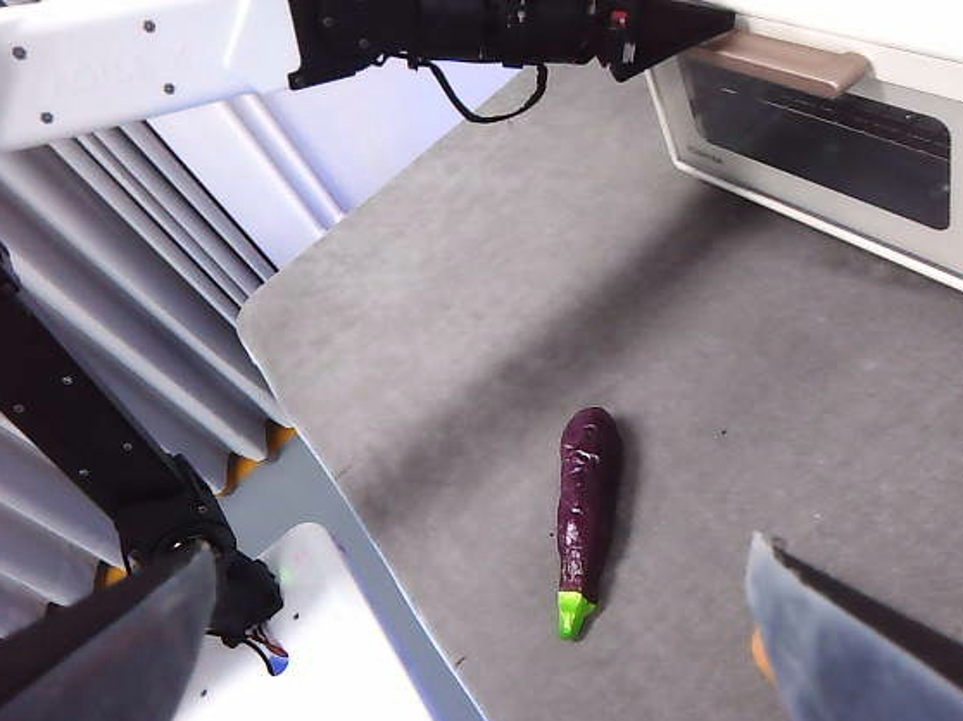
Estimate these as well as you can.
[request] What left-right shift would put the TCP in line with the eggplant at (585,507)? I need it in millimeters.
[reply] right: 64 millimeters
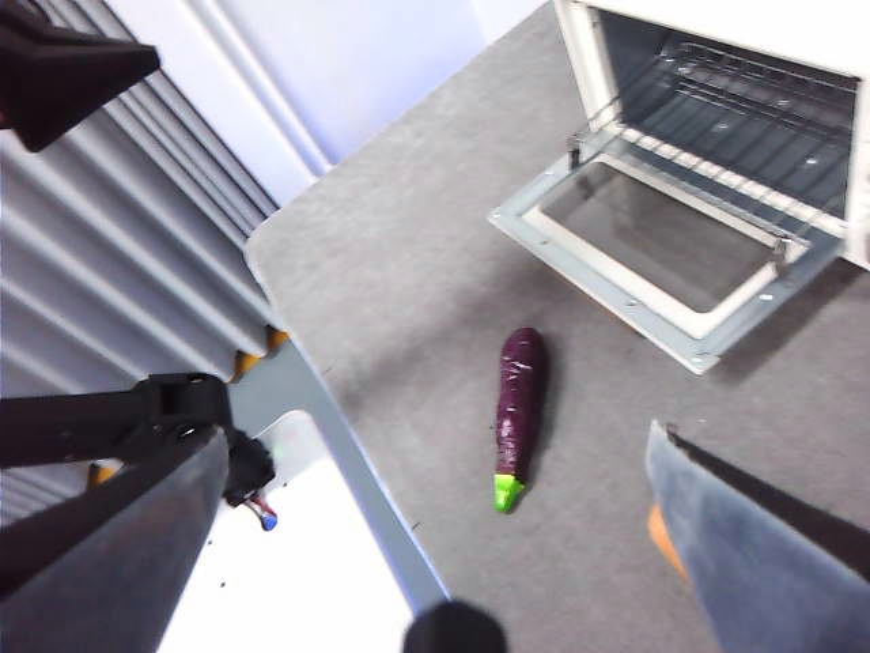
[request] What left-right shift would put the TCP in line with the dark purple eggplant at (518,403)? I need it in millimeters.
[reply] right: 63 millimeters
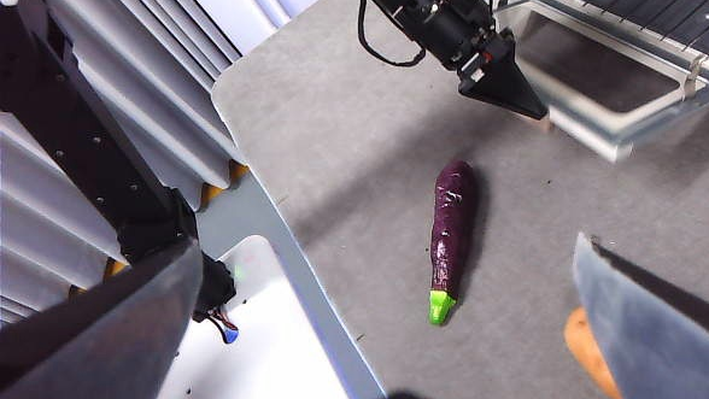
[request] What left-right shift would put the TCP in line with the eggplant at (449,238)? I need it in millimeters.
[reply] right: 52 millimeters
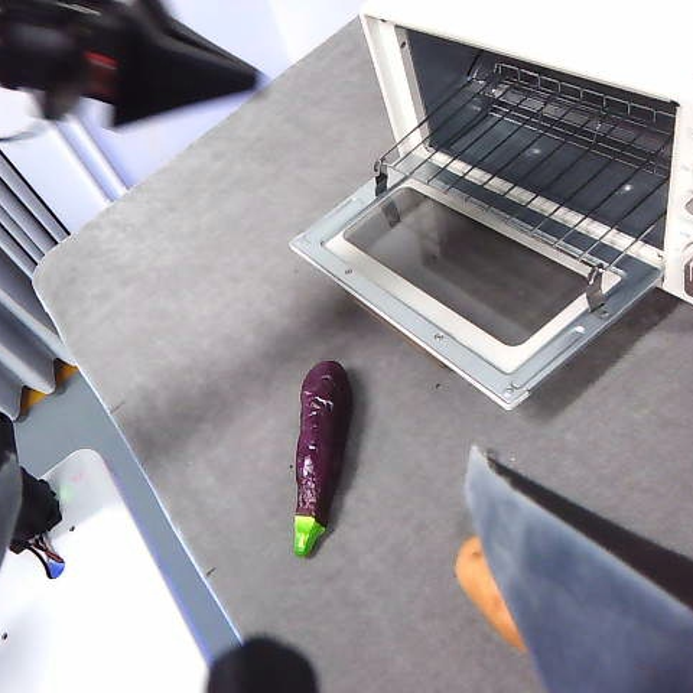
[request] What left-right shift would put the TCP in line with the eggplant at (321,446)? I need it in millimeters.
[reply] right: 56 millimeters
